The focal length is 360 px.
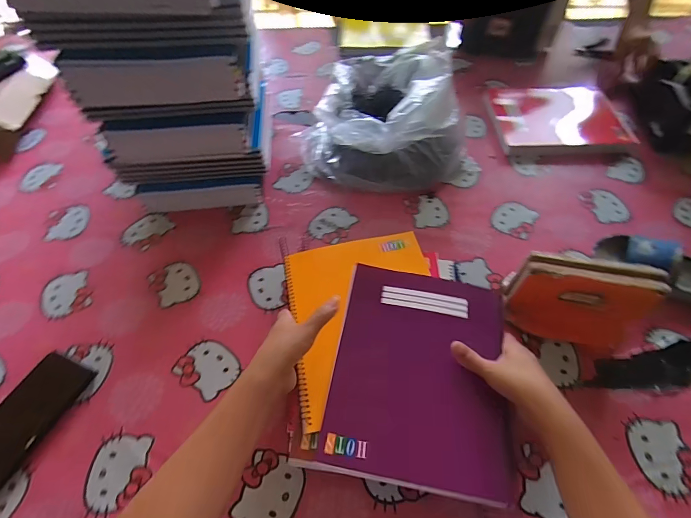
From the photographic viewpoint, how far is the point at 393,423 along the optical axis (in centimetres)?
40.6

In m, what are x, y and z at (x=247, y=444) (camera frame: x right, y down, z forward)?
(-0.093, 0.177, 0.344)

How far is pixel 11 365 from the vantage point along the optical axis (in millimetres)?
504

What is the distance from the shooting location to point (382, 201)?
2.193ft

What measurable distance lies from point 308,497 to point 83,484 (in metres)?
0.264

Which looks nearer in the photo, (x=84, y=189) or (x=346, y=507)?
(x=346, y=507)

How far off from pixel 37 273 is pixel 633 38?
1.314 m

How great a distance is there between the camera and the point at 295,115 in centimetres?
83.1

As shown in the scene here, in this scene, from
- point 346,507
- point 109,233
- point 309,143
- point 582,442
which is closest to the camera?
point 582,442

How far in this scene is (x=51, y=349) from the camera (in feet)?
1.675

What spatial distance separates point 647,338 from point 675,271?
0.102 metres

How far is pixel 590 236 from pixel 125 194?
0.830 meters

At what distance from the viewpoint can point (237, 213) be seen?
25.74 inches

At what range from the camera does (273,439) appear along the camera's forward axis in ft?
1.444

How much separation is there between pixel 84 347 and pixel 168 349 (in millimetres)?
123

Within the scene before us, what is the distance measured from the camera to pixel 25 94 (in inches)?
31.96

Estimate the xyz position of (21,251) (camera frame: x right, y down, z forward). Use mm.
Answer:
(-555, -13, 621)

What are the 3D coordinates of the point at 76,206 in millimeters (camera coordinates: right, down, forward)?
(-495, -97, 666)

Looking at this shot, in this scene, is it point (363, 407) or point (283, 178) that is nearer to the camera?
point (363, 407)

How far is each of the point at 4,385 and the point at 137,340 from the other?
0.577 feet

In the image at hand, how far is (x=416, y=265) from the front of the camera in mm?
522

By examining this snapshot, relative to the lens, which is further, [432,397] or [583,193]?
[583,193]

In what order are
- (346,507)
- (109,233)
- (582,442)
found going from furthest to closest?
(109,233)
(346,507)
(582,442)
